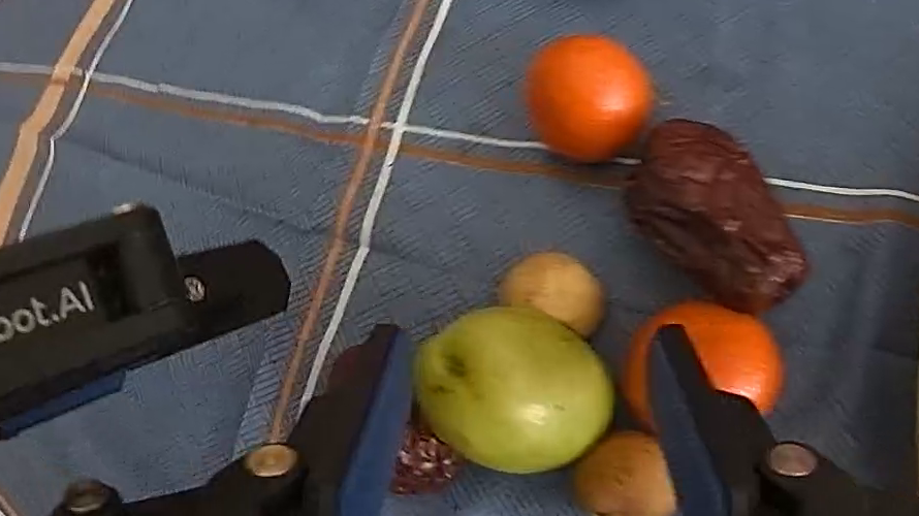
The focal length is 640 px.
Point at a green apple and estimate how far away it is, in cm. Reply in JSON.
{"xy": [511, 384], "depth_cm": 12.4}
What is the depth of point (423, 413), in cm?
13.4
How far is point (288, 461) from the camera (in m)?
0.07
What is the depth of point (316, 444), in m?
0.08
